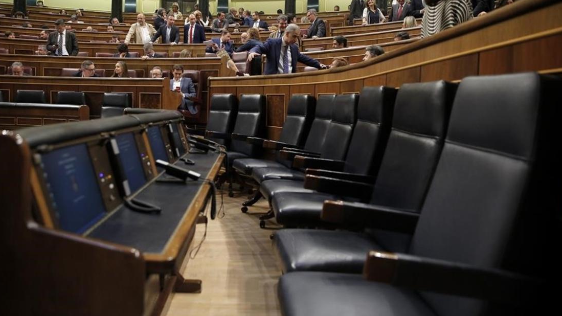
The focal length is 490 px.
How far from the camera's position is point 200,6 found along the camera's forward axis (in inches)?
438

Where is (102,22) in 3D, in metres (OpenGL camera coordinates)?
(-4.24, 3.23, -11.46)

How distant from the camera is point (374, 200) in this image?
1.35 meters

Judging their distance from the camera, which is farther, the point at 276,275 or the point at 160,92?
the point at 160,92

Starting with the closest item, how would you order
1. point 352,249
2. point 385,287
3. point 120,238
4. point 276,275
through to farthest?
point 120,238, point 385,287, point 352,249, point 276,275

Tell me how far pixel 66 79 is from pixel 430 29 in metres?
3.47

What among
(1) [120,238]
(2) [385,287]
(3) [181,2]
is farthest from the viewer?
(3) [181,2]

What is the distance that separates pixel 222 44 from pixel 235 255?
3997 millimetres

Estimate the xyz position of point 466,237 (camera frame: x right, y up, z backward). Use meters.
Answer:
(0.30, -0.13, -0.78)

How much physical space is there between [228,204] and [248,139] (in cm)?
46

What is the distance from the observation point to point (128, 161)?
1192mm

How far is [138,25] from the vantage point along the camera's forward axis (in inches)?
258

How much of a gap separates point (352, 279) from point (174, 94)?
339cm

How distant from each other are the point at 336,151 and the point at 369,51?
134cm

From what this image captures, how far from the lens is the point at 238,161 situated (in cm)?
285

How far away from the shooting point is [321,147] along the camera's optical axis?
7.12 ft

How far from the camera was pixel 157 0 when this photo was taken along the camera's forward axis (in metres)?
15.2

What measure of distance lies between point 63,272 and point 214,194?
2.03 ft

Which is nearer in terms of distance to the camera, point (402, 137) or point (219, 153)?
point (402, 137)

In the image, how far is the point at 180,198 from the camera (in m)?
1.12

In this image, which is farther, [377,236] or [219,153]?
[219,153]

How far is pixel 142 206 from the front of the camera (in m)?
1.01

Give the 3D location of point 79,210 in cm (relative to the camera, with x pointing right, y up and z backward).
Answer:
(-34, -9, -82)
